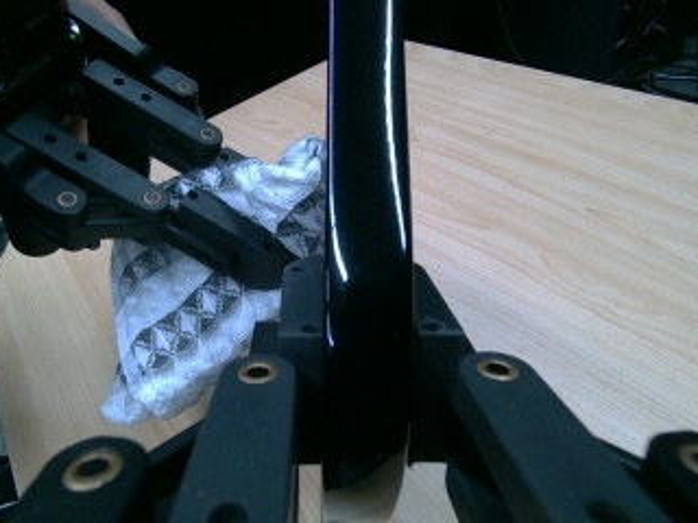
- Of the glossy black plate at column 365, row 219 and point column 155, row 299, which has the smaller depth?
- The glossy black plate at column 365, row 219
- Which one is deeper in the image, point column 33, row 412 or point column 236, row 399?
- Point column 33, row 412
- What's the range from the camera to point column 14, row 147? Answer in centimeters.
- About 12.1 centimeters
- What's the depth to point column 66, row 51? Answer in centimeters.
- About 13.9 centimeters
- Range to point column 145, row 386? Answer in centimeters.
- About 15.2 centimeters
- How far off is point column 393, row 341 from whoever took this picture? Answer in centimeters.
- About 7.5 centimeters
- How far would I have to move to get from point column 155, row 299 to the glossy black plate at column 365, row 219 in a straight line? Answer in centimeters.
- About 10.8 centimeters
